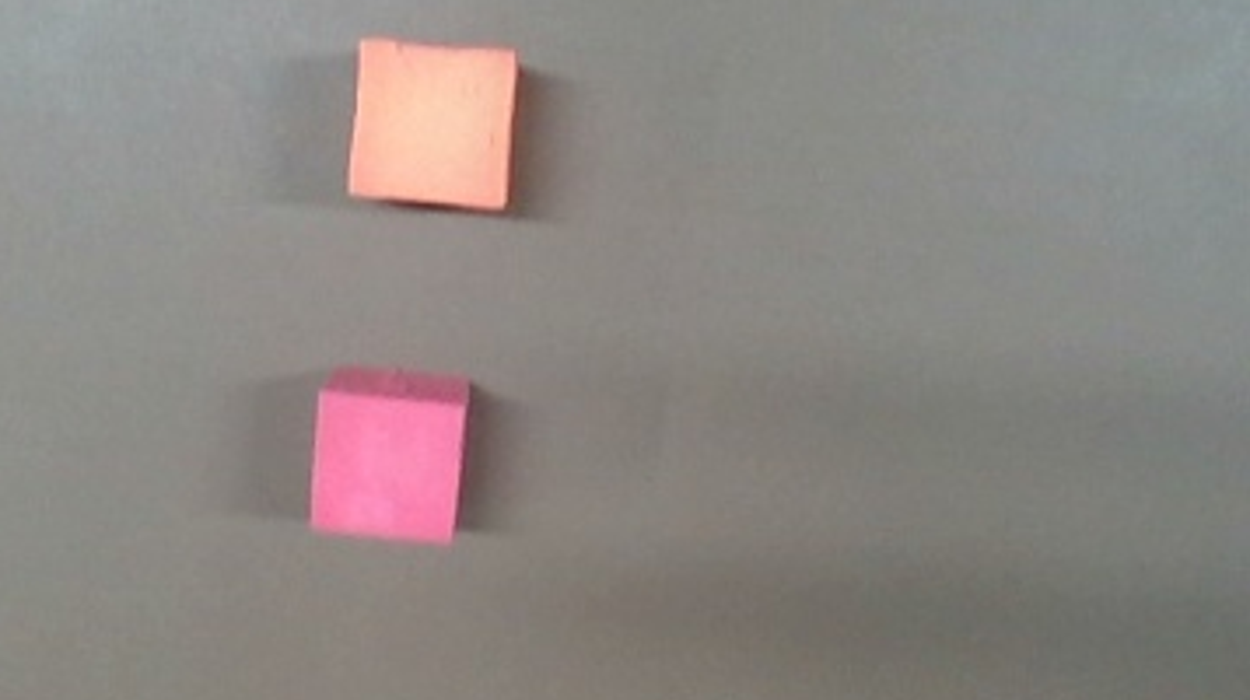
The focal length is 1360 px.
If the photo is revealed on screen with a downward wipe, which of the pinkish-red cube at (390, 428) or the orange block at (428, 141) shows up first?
the orange block

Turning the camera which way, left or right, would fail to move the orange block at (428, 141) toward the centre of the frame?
right

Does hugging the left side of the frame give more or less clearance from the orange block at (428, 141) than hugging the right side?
less

